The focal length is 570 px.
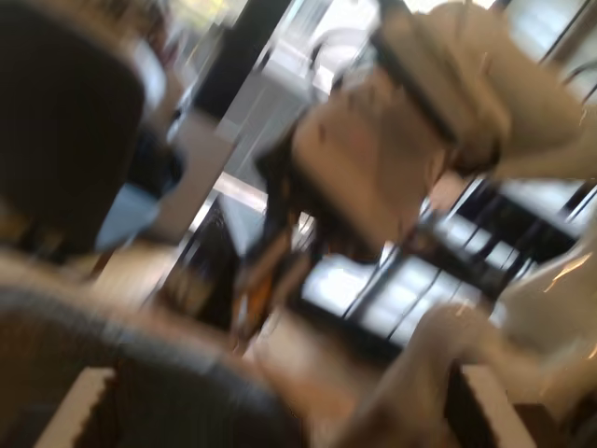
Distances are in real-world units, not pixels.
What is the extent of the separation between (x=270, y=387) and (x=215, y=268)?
1.383 meters

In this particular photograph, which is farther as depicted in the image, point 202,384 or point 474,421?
point 202,384

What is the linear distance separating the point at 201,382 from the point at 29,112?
32.30 inches

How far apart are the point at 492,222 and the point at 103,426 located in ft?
8.149

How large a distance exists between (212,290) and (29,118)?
1.002m

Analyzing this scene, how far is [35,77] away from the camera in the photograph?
116.6 centimetres

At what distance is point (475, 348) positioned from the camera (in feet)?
2.066

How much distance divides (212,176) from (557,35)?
165.6 centimetres

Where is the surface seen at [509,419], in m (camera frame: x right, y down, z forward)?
(0.038, 0.035, 0.105)

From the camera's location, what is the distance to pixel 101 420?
115mm

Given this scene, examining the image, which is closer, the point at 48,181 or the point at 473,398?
the point at 473,398

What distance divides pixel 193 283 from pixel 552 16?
1942 mm

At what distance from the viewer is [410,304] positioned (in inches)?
117.83

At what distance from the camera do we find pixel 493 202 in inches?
94.92

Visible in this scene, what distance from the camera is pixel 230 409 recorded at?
0.649 meters

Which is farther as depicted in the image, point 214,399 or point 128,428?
point 214,399

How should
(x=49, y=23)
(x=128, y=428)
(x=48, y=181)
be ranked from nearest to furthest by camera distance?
(x=128, y=428), (x=49, y=23), (x=48, y=181)

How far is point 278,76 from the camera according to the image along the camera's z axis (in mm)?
3005

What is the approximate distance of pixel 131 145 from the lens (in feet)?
4.334

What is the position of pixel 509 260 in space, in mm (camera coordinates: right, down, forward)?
(917, 142, 2499)

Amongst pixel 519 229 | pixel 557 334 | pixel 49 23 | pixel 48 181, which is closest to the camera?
pixel 557 334

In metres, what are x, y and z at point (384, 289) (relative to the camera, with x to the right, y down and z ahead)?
(0.443, 0.320, 2.962)

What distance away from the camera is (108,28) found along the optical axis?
50.70 inches
